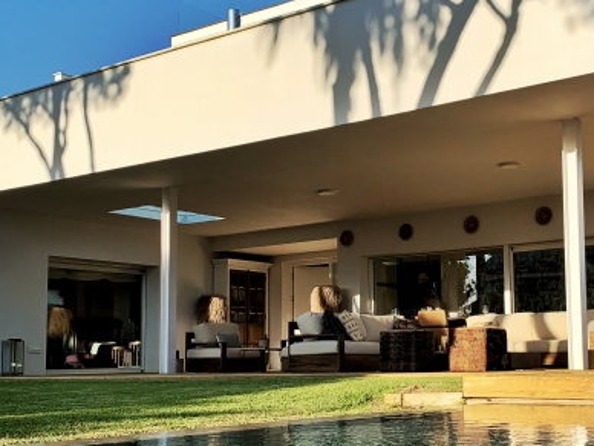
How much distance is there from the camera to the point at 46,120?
1327 cm

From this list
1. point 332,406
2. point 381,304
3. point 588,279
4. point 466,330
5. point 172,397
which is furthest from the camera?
point 381,304

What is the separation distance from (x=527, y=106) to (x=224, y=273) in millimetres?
10969

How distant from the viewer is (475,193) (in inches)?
545

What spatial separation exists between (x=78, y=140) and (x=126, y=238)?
4763mm

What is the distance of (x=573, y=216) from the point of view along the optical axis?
8.97 m

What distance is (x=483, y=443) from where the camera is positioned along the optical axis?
170 inches

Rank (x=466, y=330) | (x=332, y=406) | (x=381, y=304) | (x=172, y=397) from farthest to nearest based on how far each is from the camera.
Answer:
(x=381, y=304)
(x=466, y=330)
(x=172, y=397)
(x=332, y=406)

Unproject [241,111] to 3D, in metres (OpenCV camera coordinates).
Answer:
(-0.66, -1.33, 10.75)

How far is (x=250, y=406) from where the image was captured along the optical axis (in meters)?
6.80

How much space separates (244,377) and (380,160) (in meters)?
3.35

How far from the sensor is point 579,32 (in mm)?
7827

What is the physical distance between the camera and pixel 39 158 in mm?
13305

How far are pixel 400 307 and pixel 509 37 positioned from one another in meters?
8.42

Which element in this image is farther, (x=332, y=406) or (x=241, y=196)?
(x=241, y=196)

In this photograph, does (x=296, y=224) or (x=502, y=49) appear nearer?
(x=502, y=49)

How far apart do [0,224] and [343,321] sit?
6536mm

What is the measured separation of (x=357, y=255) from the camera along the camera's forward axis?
16.6 meters

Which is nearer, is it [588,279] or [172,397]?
[172,397]

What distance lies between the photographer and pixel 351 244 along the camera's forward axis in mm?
16700

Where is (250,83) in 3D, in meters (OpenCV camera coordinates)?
(-0.54, -1.65, 10.69)

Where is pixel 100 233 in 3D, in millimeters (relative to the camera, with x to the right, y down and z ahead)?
(-3625, 210, 16875)

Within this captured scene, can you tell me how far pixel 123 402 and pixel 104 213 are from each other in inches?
349
